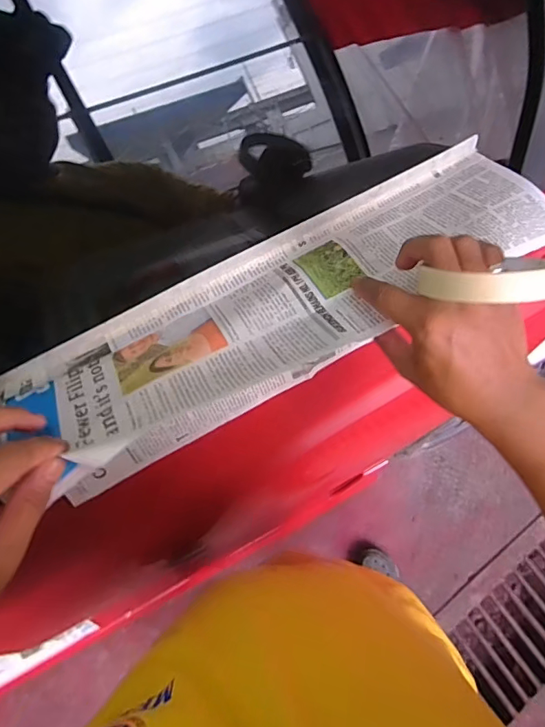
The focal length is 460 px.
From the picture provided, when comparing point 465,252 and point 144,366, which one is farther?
point 144,366

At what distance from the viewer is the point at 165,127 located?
137.3cm

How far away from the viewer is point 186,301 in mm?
410

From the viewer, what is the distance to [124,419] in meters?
0.341

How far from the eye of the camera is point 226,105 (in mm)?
1494

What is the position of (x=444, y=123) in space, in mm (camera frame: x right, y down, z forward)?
(660, -924, 1624)

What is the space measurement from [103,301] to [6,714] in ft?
4.554

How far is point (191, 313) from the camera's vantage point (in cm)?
40.6

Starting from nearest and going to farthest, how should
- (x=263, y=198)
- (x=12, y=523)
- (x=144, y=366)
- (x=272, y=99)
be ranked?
(x=12, y=523) < (x=144, y=366) < (x=263, y=198) < (x=272, y=99)

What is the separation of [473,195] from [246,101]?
1370 millimetres

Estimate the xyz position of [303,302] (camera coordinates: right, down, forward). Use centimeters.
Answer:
(2.7, -5.6, 38.9)

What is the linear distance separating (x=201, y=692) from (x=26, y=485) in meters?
0.166

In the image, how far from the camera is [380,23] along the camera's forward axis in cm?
195.2

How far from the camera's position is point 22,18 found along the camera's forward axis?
0.524 m

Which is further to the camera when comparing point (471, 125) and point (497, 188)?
point (471, 125)

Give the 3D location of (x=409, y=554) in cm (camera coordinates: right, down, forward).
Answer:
(39.3, 52.8, 137.3)

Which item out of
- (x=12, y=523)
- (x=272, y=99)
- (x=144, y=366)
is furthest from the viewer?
(x=272, y=99)

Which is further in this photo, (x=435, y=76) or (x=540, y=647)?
(x=435, y=76)

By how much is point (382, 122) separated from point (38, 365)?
1.806 meters

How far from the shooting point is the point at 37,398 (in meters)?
0.376

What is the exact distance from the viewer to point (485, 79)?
146.3cm

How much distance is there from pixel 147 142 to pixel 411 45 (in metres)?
1.070

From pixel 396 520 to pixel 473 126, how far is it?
136.4 centimetres
